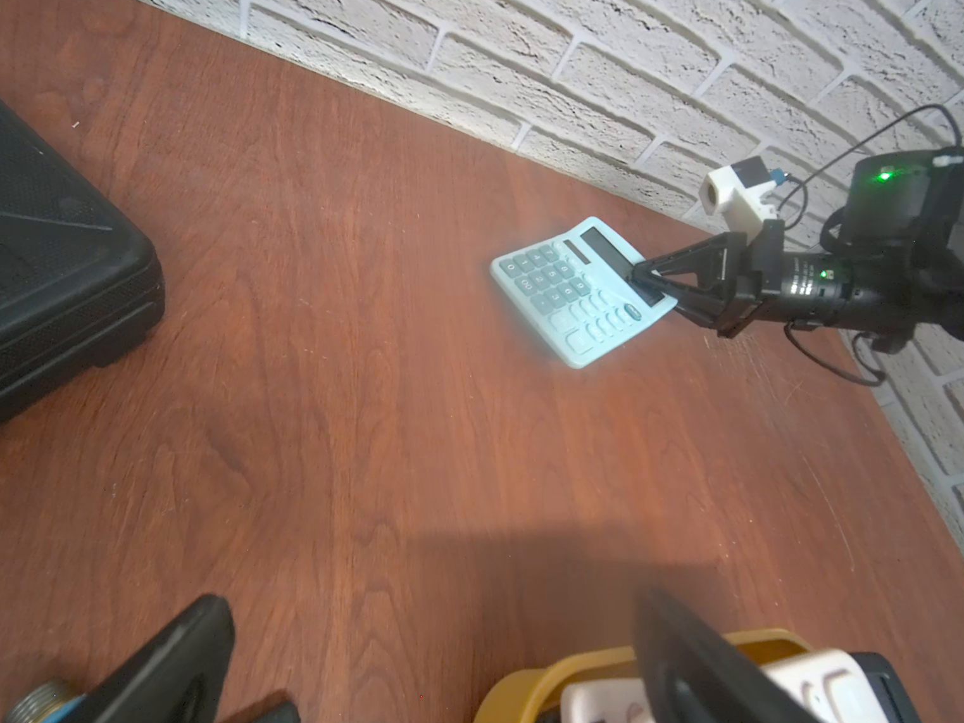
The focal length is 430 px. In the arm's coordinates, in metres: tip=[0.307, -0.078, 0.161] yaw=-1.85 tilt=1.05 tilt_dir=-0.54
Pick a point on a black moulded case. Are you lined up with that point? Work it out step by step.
Black moulded case: pixel (0, 278)
Spot straight below the gripper: (309, 618)
Offset right in the image ≈ -0.152 m
Offset up in the image ≈ 0.112 m
Image right, in the arm's axes = (cos(yaw), sin(yaw)) = (cos(-1.85), sin(-1.85)) = (-0.276, -0.961)
Image up, in the arm's axes = (-sin(yaw), cos(yaw)) = (0.961, -0.276)
Move = offset right × image right + offset up × image up = -0.152 × (-0.276, -0.961) + 0.112 × (0.961, -0.276) = (0.150, 0.115) m
Target = tip + move = (0.307, -0.078) + (0.150, 0.115) = (0.457, 0.037) m
Distance to move = √(0.150² + 0.115²) = 0.189 m
Lined up (within 0.02 m)? 0.189 ≥ 0.02, so no
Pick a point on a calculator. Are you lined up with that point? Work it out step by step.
Calculator: pixel (566, 278)
Spot straight below the gripper: (309, 618)
Offset right in the image ≈ 0.195 m
Offset up in the image ≈ 0.262 m
Image right, in the arm's axes = (cos(yaw), sin(yaw)) = (cos(-1.85), sin(-1.85)) = (-0.276, -0.961)
Image up, in the arm's axes = (-sin(yaw), cos(yaw)) = (0.961, -0.276)
Move = offset right × image right + offset up × image up = 0.195 × (-0.276, -0.961) + 0.262 × (0.961, -0.276) = (0.198, -0.260) m
Target = tip + move = (0.307, -0.078) + (0.198, -0.260) = (0.505, -0.338) m
Distance to move = √(0.198² + (-0.260)²) = 0.327 m
Lined up (within 0.02 m)? 0.327 ≥ 0.02, so no
